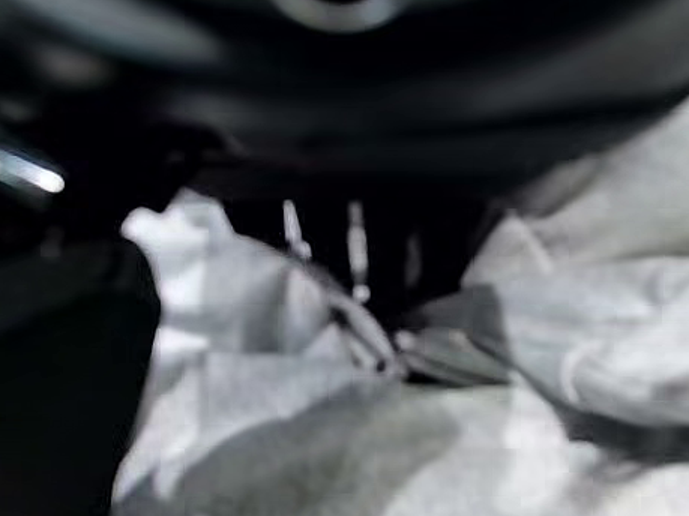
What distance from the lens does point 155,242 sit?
132mm

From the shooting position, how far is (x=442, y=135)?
6.1 centimetres

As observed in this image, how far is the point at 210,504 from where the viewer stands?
8.7cm

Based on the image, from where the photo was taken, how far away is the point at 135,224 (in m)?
0.128

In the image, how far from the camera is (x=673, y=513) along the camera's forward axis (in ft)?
0.236

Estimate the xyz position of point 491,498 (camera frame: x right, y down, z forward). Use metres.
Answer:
(0.028, 0.047, 0.083)

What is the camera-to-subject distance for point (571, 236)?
0.100m

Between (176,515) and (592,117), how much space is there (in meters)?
0.100

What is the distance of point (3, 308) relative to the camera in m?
0.047

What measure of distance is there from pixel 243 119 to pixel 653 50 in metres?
0.052

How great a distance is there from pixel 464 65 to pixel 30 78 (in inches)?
1.89

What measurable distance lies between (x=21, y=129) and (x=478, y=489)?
0.297 feet

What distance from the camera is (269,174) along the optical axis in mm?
70

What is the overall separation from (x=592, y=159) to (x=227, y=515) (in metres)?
0.103

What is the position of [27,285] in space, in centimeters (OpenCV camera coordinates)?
(-3.3, 0.3, 5.0)

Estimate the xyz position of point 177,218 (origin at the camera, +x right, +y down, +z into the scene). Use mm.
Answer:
(-46, -11, 130)

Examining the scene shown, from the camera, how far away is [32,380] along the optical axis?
0.050 m

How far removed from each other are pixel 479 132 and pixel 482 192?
2.5 cm
